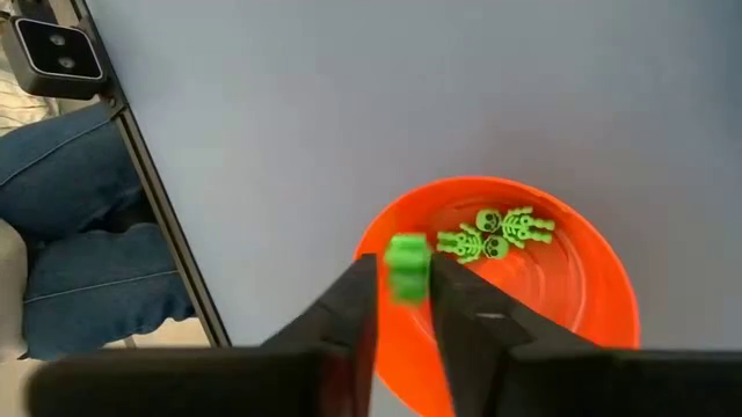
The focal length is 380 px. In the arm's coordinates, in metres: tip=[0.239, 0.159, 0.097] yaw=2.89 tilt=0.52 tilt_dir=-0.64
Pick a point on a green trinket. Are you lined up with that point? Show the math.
Green trinket: at (406, 266)
Going straight down, the gripper lands at: (411, 266)
Gap right in the picture ≈ -0.002 m
Gap up in the picture ≈ 0.000 m
Picture right, in the arm's axes = (cos(yaw), sin(yaw)) = (cos(2.89), sin(2.89)) = (-0.969, 0.249)
Picture up, in the arm's axes = (-sin(yaw), cos(yaw)) = (-0.249, -0.969)
Move = gap right × picture right + gap up × picture up = -0.002 × (-0.969, 0.249) + 0.000 × (-0.249, -0.969) = (0.002, 0.000) m
Target = tip + move = (0.239, 0.159) + (0.002, 0.000) = (0.241, 0.159) m
Length of the move = √(0.002² + 0.000²) = 0.002 m
Lined up (within 0.02 m)? 0.002 < 0.02, so yes
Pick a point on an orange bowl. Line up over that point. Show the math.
Orange bowl: at (580, 278)
Going straight down, the gripper lands at: (411, 266)
Gap right in the picture ≈ 0.049 m
Gap up in the picture ≈ -0.026 m
Picture right, in the arm's axes = (cos(yaw), sin(yaw)) = (cos(2.89), sin(2.89)) = (-0.969, 0.249)
Picture up, in the arm's axes = (-sin(yaw), cos(yaw)) = (-0.249, -0.969)
Move = gap right × picture right + gap up × picture up = 0.049 × (-0.969, 0.249) + (-0.026) × (-0.249, -0.969) = (-0.041, 0.037) m
Target = tip + move = (0.239, 0.159) + (-0.041, 0.037) = (0.198, 0.196) m
Length of the move = √((-0.041)² + 0.037²) = 0.055 m
Already lined up (within 0.02 m)? 0.055 ≥ 0.02, so no
